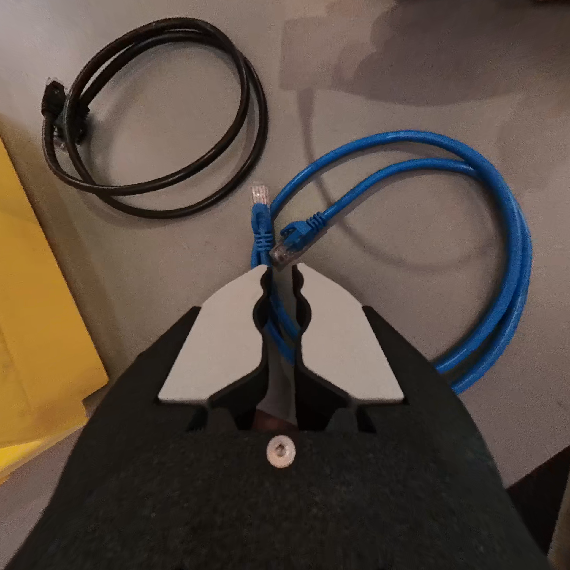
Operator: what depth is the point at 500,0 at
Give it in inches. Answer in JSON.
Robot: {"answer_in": 6.1}
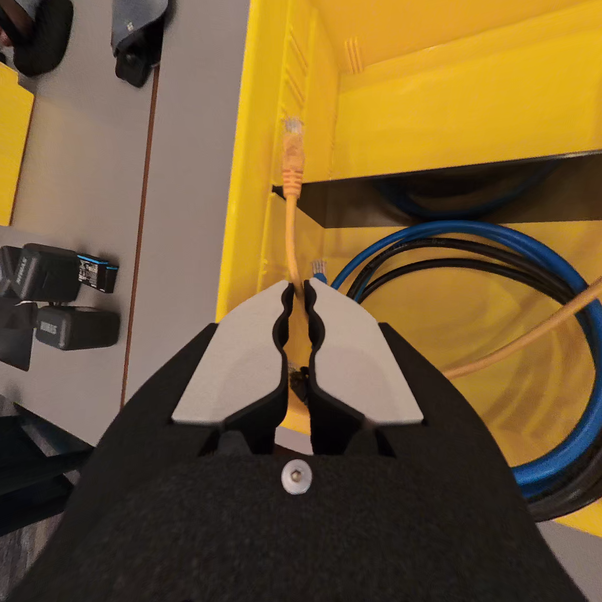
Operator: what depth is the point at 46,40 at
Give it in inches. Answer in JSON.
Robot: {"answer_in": 17.6}
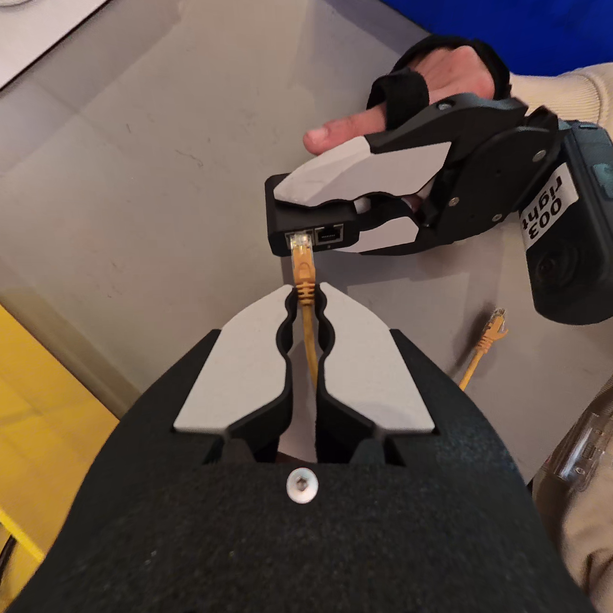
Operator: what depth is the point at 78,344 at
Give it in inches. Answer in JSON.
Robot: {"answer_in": 8.6}
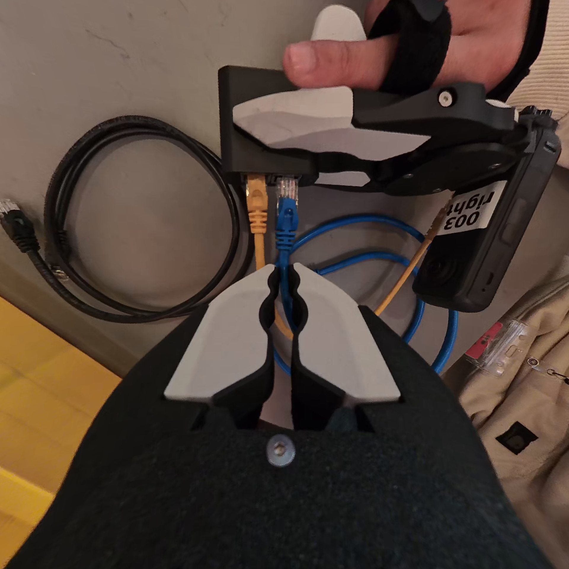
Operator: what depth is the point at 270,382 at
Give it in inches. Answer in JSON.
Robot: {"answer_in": 3.0}
